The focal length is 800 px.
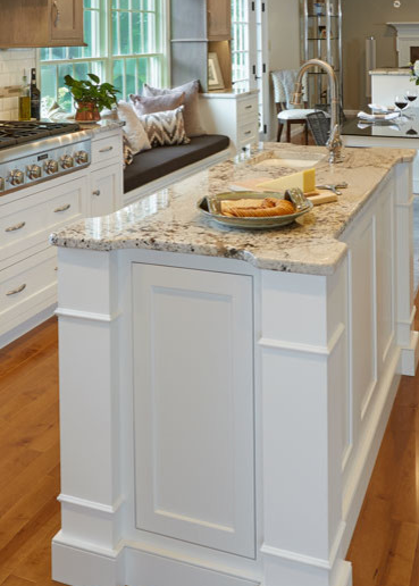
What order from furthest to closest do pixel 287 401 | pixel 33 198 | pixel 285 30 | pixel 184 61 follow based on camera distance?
1. pixel 285 30
2. pixel 184 61
3. pixel 33 198
4. pixel 287 401

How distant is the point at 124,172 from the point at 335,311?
3.55 meters

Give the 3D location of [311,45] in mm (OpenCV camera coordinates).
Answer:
(1444, -3488, 11141)

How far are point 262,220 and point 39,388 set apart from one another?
66.2 inches

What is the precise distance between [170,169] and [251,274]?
3887 millimetres

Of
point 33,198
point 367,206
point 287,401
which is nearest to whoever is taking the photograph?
point 287,401

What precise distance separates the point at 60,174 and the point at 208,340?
236 cm

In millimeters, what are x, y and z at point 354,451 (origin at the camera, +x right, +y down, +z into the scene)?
(419, 455, 2337)

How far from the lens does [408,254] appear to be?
3.19m

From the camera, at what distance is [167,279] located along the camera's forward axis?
1893 mm

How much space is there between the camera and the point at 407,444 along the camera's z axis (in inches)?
111

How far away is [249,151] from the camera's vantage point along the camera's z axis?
323 cm

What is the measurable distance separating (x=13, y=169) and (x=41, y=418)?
3.88ft

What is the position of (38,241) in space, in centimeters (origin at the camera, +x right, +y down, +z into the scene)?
(-84, -25, 390)

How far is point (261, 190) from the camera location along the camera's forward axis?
2.29 m

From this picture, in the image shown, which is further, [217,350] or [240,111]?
[240,111]

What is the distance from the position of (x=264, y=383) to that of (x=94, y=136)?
2.87m

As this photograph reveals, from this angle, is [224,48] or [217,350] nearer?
[217,350]

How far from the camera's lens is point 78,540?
2.07 metres

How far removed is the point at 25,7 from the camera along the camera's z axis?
172 inches

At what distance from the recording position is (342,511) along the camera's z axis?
6.85 ft

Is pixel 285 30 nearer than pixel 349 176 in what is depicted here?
No

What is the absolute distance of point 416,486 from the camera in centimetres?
255
